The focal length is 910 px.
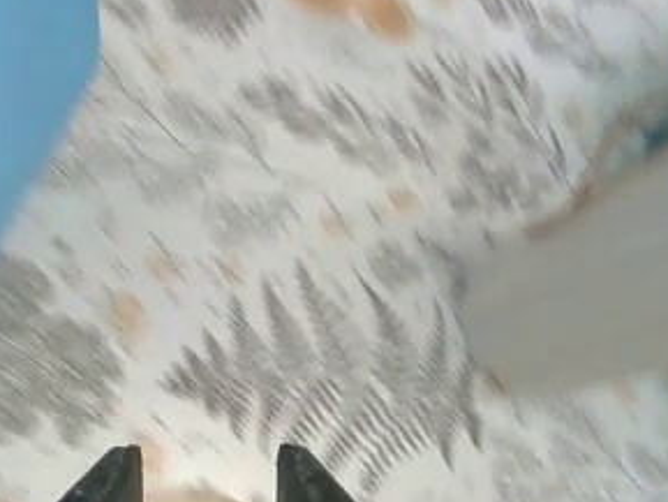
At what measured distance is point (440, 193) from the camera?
0.463m

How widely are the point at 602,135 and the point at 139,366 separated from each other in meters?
0.301

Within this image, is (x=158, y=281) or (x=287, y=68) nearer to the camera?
(x=158, y=281)

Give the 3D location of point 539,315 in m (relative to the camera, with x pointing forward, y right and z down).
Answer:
(0.400, 0.087, 0.028)

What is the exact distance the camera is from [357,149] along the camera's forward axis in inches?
17.62

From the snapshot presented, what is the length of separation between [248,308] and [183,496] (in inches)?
3.40

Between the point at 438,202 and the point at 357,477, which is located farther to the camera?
the point at 438,202

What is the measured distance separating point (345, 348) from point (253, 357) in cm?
4.6

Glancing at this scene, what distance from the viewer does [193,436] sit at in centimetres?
36.2

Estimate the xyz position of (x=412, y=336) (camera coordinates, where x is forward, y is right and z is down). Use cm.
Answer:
(42.8, 3.6, 4.0)

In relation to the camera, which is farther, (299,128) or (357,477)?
(299,128)

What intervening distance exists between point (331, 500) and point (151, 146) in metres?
0.302

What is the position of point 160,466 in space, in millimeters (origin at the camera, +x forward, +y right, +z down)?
(351, -69, 86)

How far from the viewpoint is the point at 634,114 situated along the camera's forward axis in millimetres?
547

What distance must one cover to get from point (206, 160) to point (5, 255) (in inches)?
3.99

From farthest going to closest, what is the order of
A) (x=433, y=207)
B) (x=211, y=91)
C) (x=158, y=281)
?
(x=433, y=207) → (x=211, y=91) → (x=158, y=281)

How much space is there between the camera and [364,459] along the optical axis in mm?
396

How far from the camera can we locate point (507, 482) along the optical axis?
428mm

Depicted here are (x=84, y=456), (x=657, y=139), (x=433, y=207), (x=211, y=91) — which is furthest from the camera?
(x=657, y=139)

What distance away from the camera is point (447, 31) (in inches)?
19.66

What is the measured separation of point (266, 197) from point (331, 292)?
0.052 m

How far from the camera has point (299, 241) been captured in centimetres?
41.6

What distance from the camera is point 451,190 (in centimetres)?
46.7
